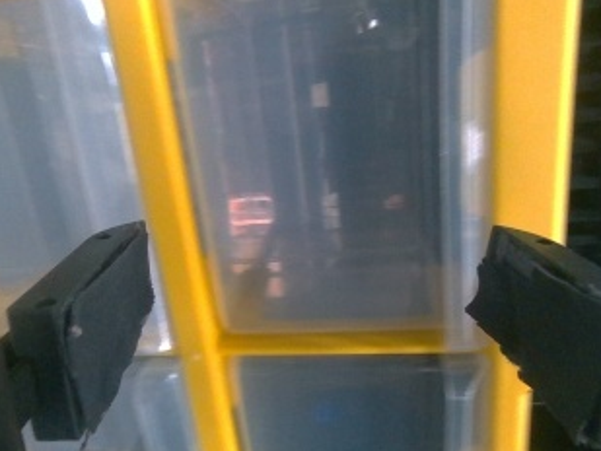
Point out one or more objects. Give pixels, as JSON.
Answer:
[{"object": "clear drawer", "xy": [327, 158]}]

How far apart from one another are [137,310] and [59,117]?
0.07 m

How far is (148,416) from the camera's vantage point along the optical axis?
0.449 ft

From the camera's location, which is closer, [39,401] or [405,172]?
[39,401]

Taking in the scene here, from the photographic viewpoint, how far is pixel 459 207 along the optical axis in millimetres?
116

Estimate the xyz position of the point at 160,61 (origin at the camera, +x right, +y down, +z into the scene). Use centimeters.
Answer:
(-3.9, -4.5, 11.4)

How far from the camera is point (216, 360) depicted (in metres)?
0.14

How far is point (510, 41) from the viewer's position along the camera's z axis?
101 millimetres

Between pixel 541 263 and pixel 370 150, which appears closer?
pixel 541 263

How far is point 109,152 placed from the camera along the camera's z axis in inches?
4.72

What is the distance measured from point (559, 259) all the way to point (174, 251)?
9.7cm

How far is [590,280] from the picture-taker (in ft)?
0.24

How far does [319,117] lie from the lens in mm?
119

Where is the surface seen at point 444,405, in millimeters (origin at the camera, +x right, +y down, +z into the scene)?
(46, 58, 139)

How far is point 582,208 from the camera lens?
2246mm

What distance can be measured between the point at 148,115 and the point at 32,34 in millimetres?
41

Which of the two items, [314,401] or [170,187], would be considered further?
[314,401]

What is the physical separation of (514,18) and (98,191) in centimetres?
11.9
